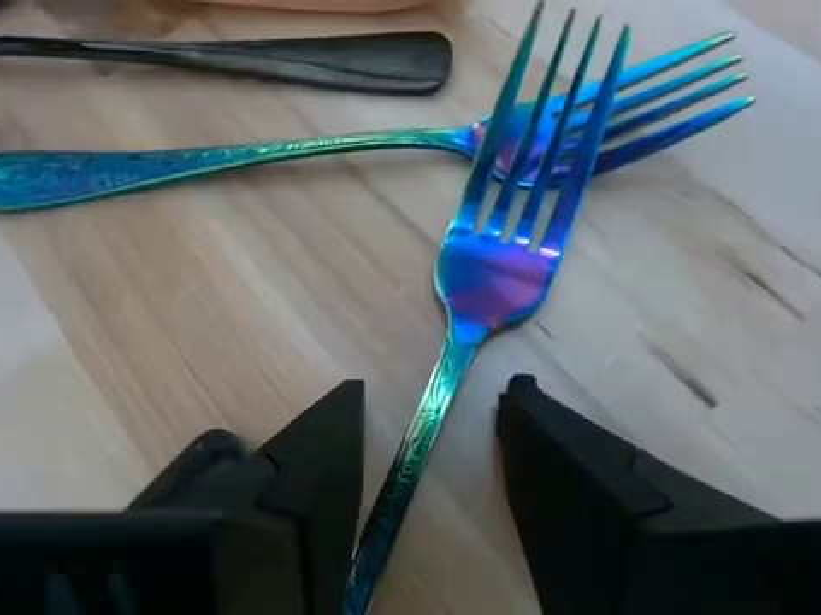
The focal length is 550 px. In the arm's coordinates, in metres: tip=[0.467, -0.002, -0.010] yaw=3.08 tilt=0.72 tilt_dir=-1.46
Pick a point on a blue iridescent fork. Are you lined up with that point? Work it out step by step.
Blue iridescent fork: at (484, 282)
Where the gripper would land if lowered vertically: (430, 404)
Error right in the image: about 0.012 m
Error up in the image: about 0.020 m
Image right, in the arm's axes = (cos(yaw), sin(yaw)) = (cos(3.08), sin(3.08)) = (-0.998, 0.062)
Image up, in the arm's axes = (-sin(yaw), cos(yaw)) = (-0.062, -0.998)
Move = error right * image right + error up * image up = 0.012 * (-0.998, 0.062) + 0.020 * (-0.062, -0.998) = (-0.013, -0.019) m
Goal = tip + move = (0.467, -0.002) + (-0.013, -0.019) = (0.454, -0.021) m
Distance to move = sqrt((-0.013)^2 + (-0.019)^2) = 0.023 m
Lined up (within 0.02 m)? 0.023 >= 0.02, so no
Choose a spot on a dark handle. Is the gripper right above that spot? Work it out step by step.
Dark handle: at (194, 60)
Where the gripper would land if lowered vertically: (430, 404)
Error right in the image: about -0.051 m
Error up in the image: about 0.078 m
Image right, in the arm's axes = (cos(yaw), sin(yaw)) = (cos(3.08), sin(3.08)) = (-0.998, 0.062)
Image up, in the arm's axes = (-sin(yaw), cos(yaw)) = (-0.062, -0.998)
Move = error right * image right + error up * image up = -0.051 * (-0.998, 0.062) + 0.078 * (-0.062, -0.998) = (0.046, -0.081) m
Goal = tip + move = (0.467, -0.002) + (0.046, -0.081) = (0.513, -0.083) m
Distance to move = sqrt(0.046^2 + (-0.081)^2) = 0.093 m
Lined up (within 0.02 m)? 0.093 >= 0.02, so no
